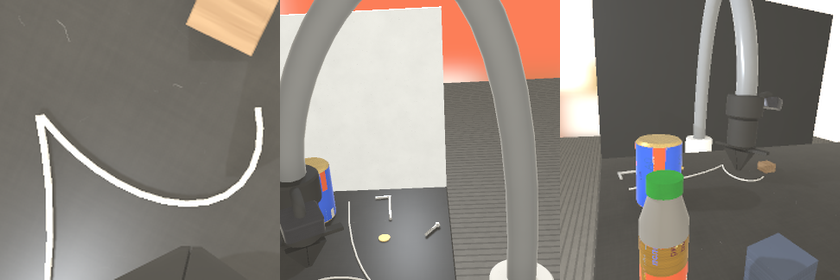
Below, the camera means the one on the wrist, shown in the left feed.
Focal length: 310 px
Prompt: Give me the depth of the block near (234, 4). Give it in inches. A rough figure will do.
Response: 4 in, roughly.

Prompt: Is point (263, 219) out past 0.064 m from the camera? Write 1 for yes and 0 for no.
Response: 1

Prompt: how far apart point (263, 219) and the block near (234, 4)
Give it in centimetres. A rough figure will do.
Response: I get 11 cm.

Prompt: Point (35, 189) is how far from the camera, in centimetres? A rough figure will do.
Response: Estimated at 18 cm.

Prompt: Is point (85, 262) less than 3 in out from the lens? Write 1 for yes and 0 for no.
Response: 0

